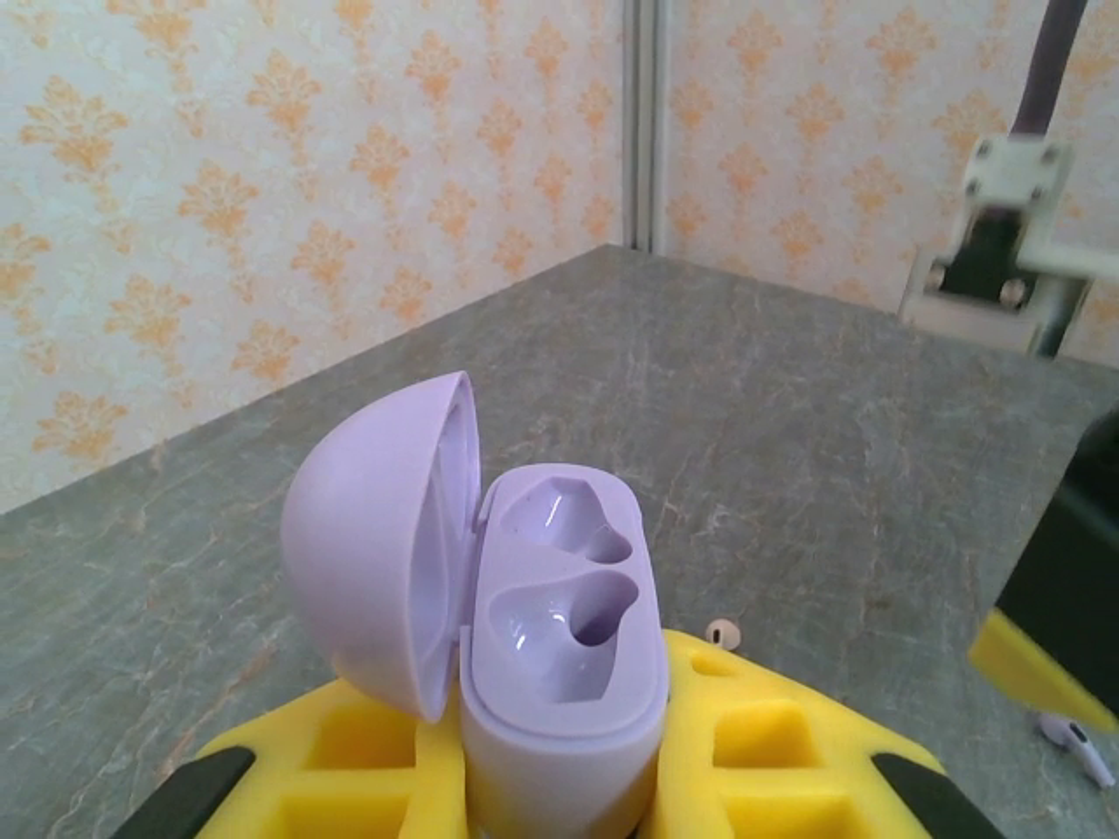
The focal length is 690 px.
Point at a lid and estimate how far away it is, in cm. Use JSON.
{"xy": [382, 497], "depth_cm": 6.2}
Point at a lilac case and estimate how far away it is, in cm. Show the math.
Position in the image: (591, 694)
Opposite edges: (339, 427), (653, 762)
Span in pixels = sqrt((653 - 339)^2 + (762 - 427)^2) = 459 px
Actual span ≈ 4.4 cm
Distance from the camera = focal length * actual span / span in pixels = 690 * 4.4 / 459 = 6.6 cm
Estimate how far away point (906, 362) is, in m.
0.56
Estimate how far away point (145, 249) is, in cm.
47.6
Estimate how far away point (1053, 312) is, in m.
0.17
